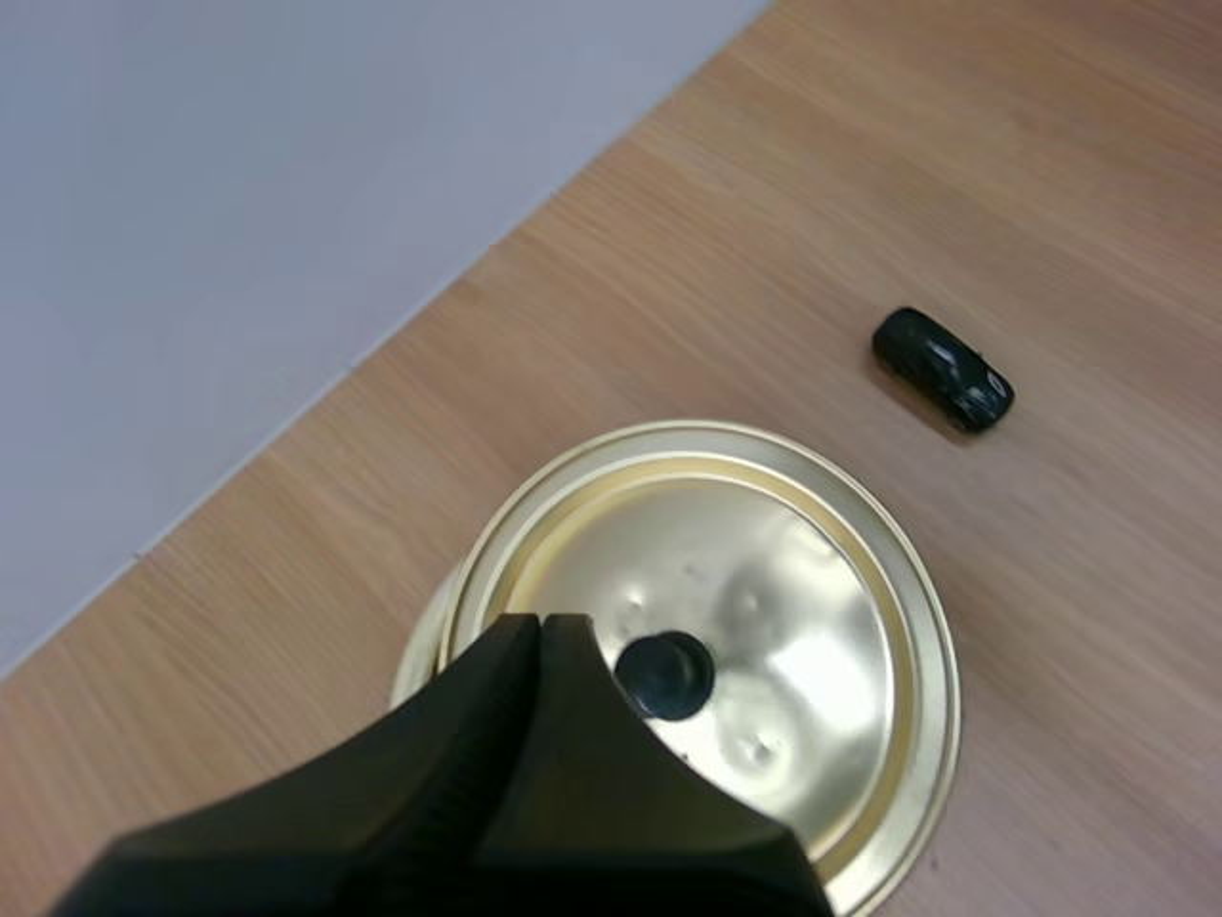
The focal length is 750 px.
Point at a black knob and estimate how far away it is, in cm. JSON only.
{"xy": [655, 673], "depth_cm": 22.8}
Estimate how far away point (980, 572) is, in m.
0.316
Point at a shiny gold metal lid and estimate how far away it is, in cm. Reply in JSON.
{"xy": [715, 533], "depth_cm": 25.8}
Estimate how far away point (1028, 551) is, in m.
0.316
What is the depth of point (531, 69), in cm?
35.4
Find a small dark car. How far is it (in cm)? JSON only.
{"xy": [913, 344], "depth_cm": 33.6}
